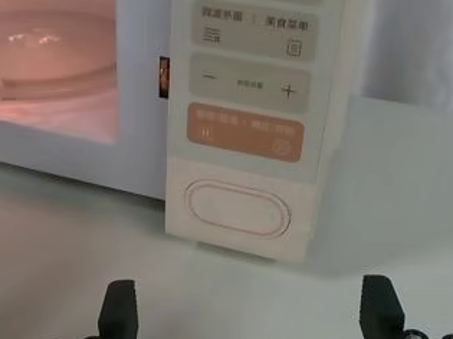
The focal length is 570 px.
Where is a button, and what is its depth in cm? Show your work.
Location: (225, 204)
Endpoints: (184, 195), (289, 220)
Apparent size = sqrt((289 - 184)^2 + (220 - 195)^2) = 108 px
Physical size ≈ 5.8 cm
Depth = focal length * physical size / apparent size = 570 * 5.8 / 108 = 30.6 cm
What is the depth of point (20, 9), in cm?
55.7
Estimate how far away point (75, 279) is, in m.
0.305
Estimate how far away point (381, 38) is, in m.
0.612
